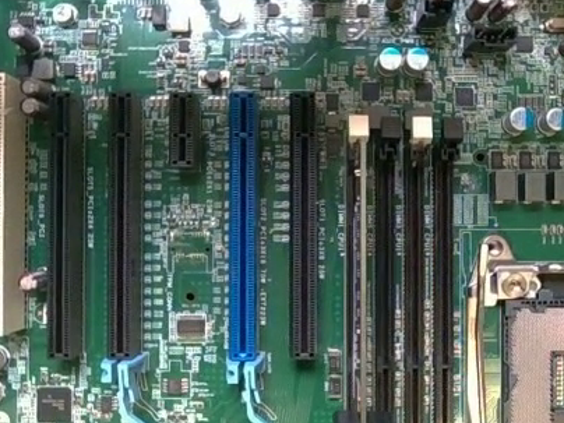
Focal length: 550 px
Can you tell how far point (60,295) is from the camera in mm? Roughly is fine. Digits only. 190
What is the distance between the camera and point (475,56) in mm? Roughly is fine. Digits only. 194
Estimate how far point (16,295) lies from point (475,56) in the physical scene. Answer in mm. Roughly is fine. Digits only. 180
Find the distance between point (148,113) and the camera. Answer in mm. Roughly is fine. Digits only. 199
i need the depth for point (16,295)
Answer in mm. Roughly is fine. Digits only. 190
